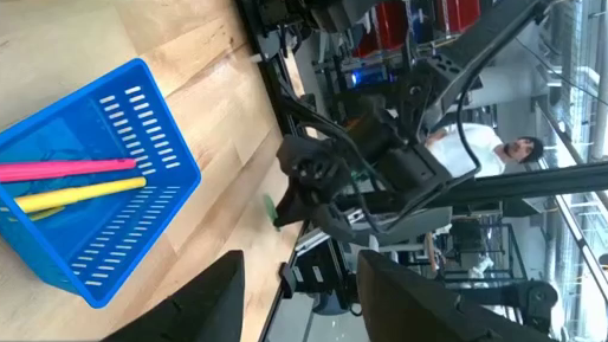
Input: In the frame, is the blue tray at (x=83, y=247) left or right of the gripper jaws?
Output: left
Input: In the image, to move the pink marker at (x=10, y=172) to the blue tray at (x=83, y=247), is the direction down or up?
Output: down
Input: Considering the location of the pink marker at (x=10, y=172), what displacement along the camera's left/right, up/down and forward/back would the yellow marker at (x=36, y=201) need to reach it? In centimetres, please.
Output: left 0.5 / up 1.8 / back 1.9
